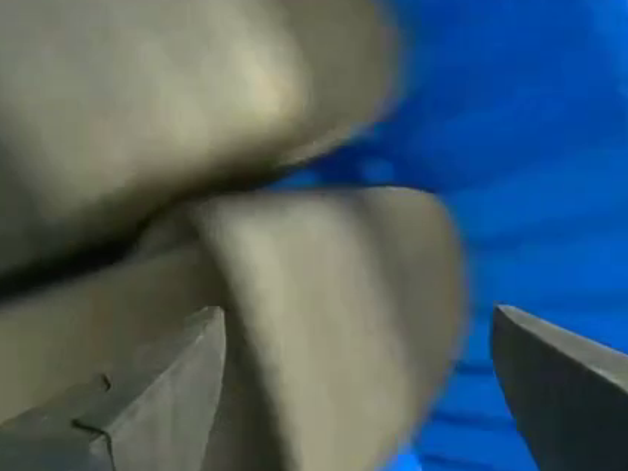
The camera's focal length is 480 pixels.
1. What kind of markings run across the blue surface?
Darker blue streaks
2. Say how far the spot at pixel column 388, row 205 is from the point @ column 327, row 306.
5.9cm or so.
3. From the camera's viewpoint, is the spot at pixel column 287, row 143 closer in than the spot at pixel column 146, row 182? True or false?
false
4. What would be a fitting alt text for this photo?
Blurry close-up of rounded grey-beige objects against a bright blue background, with gripper fingers at the lower edges.
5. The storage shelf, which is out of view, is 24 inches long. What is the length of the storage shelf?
The storage shelf is 24 inches long.
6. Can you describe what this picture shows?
A blurred close-up shows large, smooth, grey-beige rounded shapes in front of a vivid blue surface, with dark grey gripper fingers reaching in from the bottom left and right.
